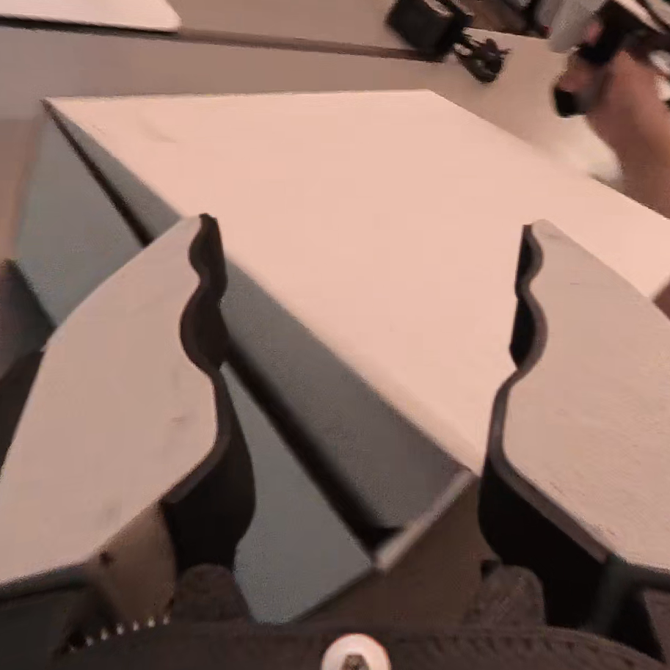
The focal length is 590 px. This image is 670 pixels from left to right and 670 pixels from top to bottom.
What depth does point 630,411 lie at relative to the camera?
78 millimetres

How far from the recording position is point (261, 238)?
216 millimetres

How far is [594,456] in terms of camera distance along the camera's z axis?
73mm

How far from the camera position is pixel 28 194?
0.945 feet

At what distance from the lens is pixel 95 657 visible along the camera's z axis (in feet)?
0.186

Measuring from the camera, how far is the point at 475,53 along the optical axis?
0.828 metres

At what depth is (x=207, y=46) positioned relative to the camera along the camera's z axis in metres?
0.534

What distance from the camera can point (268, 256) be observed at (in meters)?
0.209
